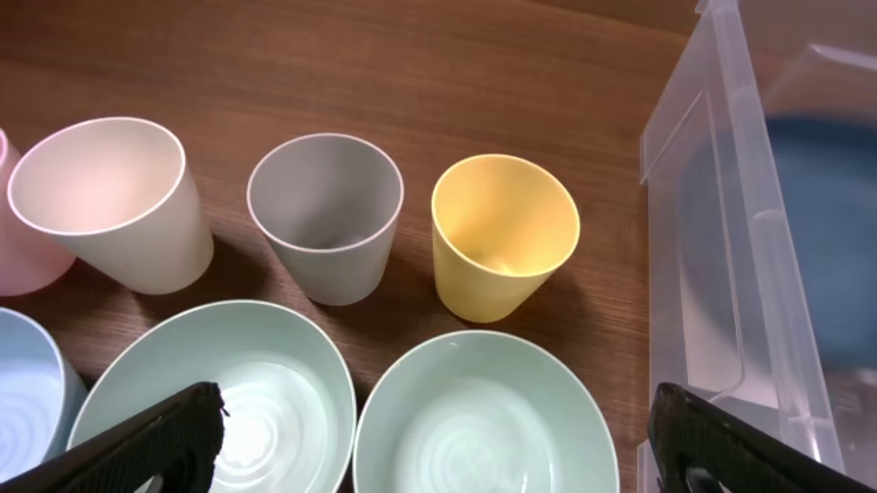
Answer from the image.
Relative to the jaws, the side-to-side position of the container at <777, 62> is 9.9 in to the right.
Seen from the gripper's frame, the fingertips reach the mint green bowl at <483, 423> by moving 1.0 in to the right, 5.0 in down and 4.3 in forward.
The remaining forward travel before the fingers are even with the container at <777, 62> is 11.3 in.
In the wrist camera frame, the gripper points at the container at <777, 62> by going up.
